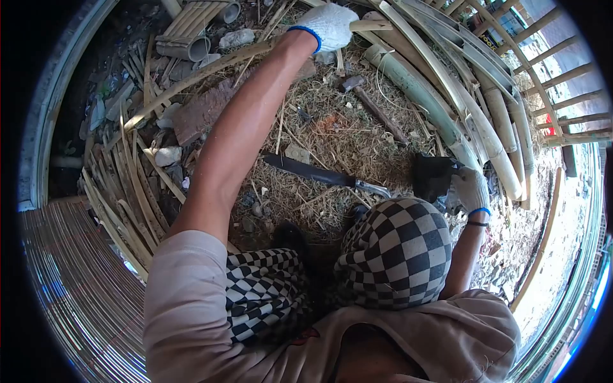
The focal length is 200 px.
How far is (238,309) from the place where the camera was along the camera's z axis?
7.59 inches

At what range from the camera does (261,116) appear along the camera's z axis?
233mm

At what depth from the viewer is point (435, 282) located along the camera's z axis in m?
0.175

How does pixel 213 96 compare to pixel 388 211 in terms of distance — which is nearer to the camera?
pixel 388 211

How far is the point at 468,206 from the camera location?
0.336 meters

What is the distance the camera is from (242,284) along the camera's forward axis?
24.0 cm

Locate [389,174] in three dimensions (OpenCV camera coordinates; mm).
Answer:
(221, -47, 587)

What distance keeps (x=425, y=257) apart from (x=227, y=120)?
0.878 feet

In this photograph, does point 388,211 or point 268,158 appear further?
point 268,158

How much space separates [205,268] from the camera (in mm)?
151

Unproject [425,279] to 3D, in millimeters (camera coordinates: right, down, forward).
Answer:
(112, 95, 169)

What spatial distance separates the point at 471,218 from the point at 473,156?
15.31 inches

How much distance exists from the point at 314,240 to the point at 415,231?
0.438m

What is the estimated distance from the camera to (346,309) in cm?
24.2

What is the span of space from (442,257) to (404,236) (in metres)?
0.053

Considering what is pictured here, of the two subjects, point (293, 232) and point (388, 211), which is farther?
point (293, 232)

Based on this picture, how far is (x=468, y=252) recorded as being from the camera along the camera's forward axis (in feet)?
1.028

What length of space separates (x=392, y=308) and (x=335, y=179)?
15.70 inches

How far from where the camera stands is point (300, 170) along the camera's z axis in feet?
1.878

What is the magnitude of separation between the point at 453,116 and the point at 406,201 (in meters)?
0.606

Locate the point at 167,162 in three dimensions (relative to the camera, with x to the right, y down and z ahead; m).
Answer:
(-0.511, -0.094, 0.511)
